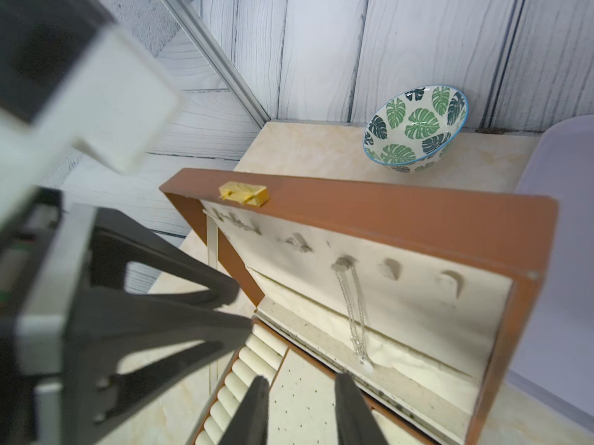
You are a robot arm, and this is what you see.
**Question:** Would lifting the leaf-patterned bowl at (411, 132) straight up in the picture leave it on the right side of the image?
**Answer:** yes

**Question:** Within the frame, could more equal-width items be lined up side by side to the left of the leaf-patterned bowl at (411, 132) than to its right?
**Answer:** yes

